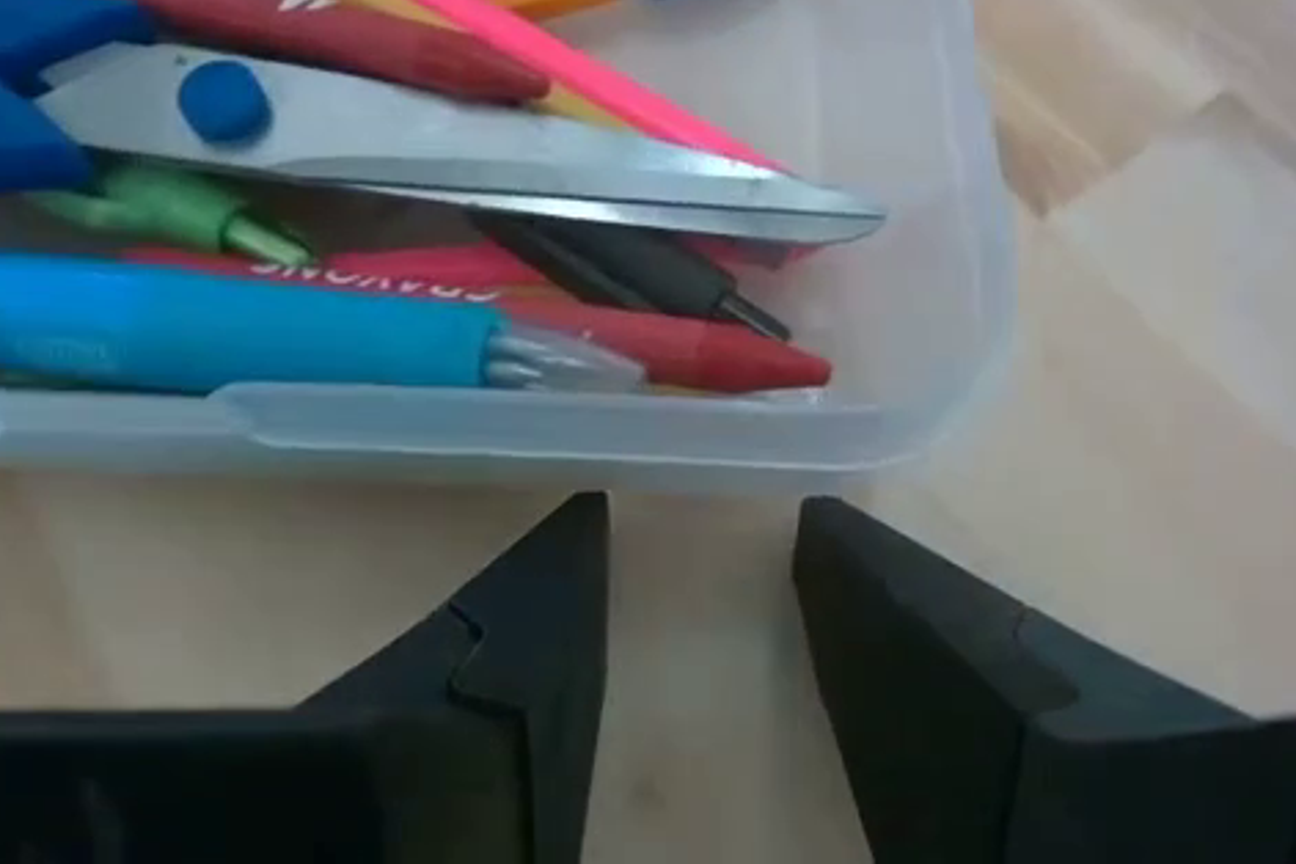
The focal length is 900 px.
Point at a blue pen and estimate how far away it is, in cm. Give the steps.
Location: (130, 326)
Edge pixels: (182, 392), (196, 277)
Size in the image = sqrt((196 - 182)**2 + (392 - 277)**2) = 116 px
Physical size ~ 1.2 cm
Distance = focal length * physical size / size in the image = 900 * 1.2 / 116 = 9.3 cm
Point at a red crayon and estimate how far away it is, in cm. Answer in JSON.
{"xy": [251, 15], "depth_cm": 9.7}
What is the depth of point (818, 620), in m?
0.099
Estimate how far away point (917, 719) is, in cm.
7.4
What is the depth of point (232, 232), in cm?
9.8
